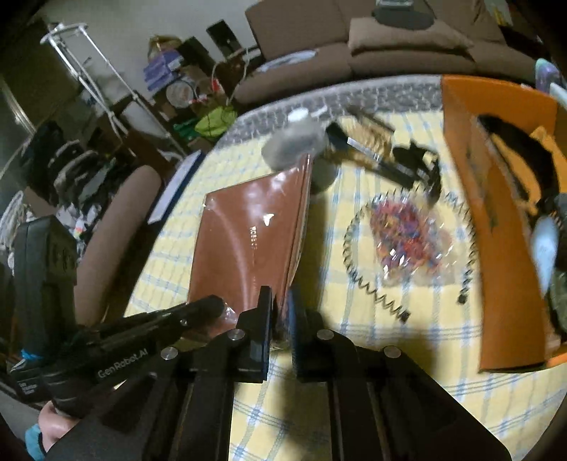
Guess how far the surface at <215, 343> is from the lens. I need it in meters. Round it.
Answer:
0.07 m
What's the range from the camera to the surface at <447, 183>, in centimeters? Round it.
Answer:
18 cm
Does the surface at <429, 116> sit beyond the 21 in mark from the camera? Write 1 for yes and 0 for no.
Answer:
0
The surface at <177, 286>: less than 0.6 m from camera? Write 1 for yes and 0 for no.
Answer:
1
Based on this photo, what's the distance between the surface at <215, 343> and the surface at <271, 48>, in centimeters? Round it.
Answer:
164 cm
